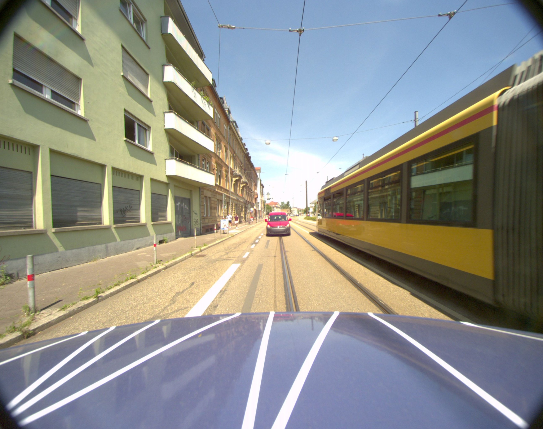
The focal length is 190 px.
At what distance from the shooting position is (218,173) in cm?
2171

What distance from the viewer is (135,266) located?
6.42m

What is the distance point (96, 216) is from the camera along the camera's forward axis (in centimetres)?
707

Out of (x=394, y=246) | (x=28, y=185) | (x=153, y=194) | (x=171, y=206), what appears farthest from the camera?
(x=171, y=206)

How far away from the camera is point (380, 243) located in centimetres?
489

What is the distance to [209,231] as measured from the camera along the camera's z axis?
707 inches

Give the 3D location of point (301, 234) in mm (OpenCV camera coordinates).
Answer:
(2214, 1420, 14759)

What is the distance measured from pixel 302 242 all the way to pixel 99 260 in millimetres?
8950

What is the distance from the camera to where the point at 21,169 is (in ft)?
16.4

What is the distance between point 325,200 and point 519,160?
9.90 m

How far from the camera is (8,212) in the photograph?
4.78 m

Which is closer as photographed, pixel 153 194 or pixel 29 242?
pixel 29 242

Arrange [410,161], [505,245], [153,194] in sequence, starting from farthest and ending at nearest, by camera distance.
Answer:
[153,194]
[410,161]
[505,245]

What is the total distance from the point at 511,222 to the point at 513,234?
0.59 feet

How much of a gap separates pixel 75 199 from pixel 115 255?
8.14ft

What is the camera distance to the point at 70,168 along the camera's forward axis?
619cm

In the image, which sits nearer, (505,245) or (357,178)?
(505,245)

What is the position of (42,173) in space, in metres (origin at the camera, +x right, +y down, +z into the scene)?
(-6.38, -1.18, 5.29)

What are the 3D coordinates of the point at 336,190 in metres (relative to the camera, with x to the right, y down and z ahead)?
(2.88, -1.18, 8.65)

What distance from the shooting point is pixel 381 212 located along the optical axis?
4.84m

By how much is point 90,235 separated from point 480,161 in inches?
457

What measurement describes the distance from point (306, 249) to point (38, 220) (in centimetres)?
898

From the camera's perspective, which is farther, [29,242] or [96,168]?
[96,168]
